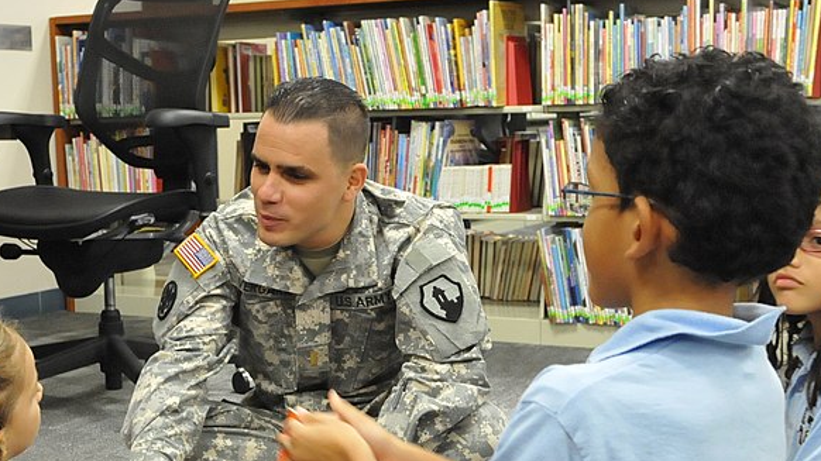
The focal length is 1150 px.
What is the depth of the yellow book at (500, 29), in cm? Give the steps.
Edge pixels: (506, 1), (510, 104)
Real size ≈ 33.6 cm
Apparent size = sqrt((510 - 506)^2 + (104 - 1)^2) = 103 px
Distance = focal length * real size / apparent size = 1150 * 33.6 / 103 = 375.1 cm
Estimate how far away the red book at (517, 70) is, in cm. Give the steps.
Edge pixels: (519, 36), (518, 106)
Real size ≈ 23.0 cm
Apparent size = sqrt((519 - 518)^2 + (106 - 36)^2) = 70 px
Distance = focal length * real size / apparent size = 1150 * 23.0 / 70 = 377.9 cm
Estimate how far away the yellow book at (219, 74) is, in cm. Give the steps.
Edge pixels: (219, 43), (219, 112)
Real size ≈ 26.6 cm
Apparent size = 112 - 43 = 69 px
Distance = focal length * real size / apparent size = 1150 * 26.6 / 69 = 443.3 cm
